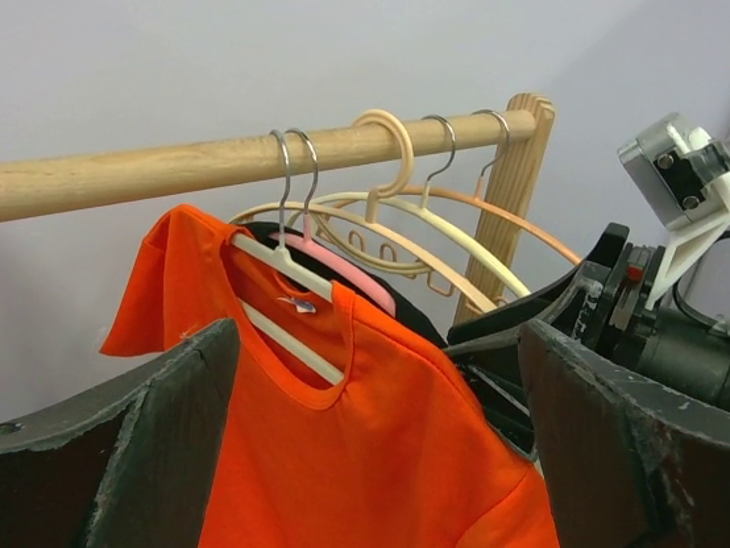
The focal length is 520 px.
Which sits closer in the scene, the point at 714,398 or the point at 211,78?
the point at 714,398

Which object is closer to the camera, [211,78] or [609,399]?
[609,399]

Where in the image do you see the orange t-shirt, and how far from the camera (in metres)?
(370, 451), 0.325 metres

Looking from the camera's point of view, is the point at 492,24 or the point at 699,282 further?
the point at 699,282

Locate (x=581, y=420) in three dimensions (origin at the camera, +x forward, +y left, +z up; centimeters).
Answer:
(10.1, -4.3, -2.9)

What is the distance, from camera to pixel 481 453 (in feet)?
0.881

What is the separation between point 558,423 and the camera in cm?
11.6

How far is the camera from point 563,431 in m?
0.113

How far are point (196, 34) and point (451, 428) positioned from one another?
0.475 meters

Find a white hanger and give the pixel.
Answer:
(278, 266)

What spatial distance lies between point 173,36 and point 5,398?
1.636 feet

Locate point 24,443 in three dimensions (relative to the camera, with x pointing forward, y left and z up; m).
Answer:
(0.066, 0.043, -0.022)

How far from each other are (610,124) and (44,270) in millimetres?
777

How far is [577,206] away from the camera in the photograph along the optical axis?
2.604 feet

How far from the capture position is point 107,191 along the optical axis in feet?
0.889

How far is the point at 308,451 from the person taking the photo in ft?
1.241

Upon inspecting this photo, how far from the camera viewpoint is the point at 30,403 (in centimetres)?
67.7

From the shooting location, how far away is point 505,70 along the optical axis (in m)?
0.654

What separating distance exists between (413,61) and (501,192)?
0.694 feet
